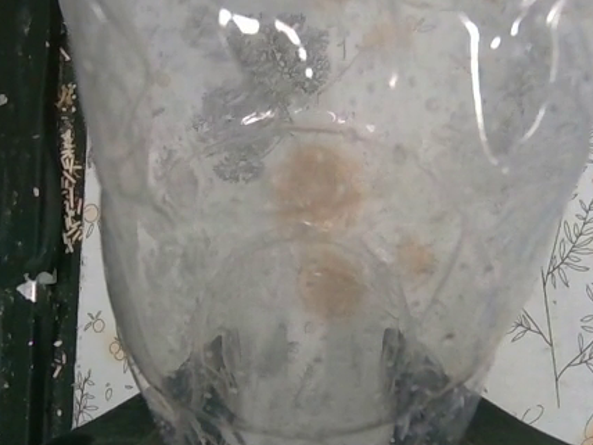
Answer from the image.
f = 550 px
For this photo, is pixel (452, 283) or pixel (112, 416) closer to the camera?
pixel (112, 416)
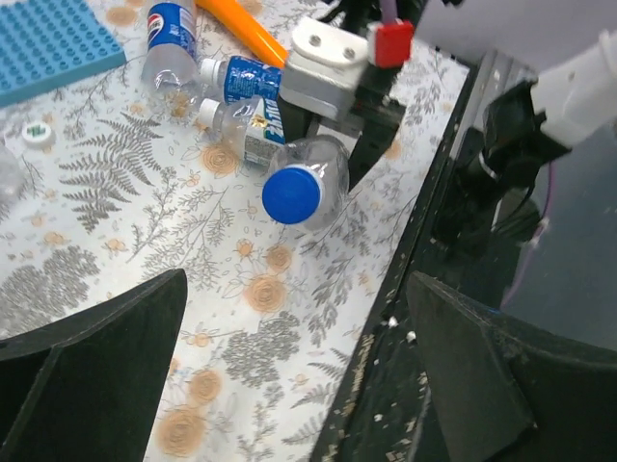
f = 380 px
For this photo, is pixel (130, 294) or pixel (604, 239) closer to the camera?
pixel (130, 294)
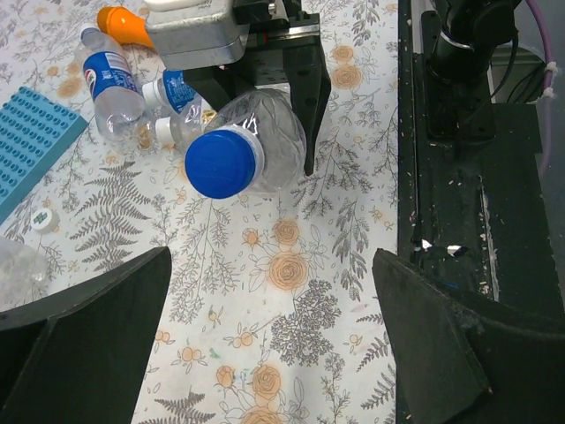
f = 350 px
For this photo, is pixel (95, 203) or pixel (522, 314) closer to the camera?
pixel (522, 314)
